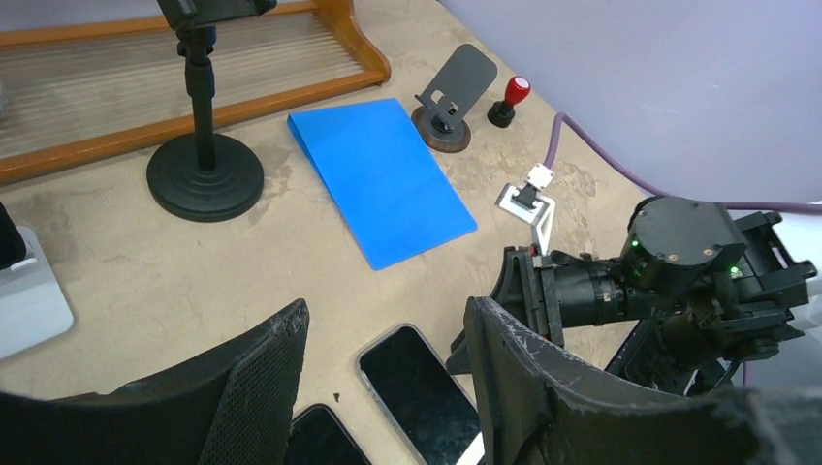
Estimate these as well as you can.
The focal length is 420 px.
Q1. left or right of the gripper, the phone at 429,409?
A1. right

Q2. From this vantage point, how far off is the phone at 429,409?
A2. approx. 38.6 cm

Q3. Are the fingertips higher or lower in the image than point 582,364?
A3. higher

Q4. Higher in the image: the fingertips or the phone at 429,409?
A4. the fingertips

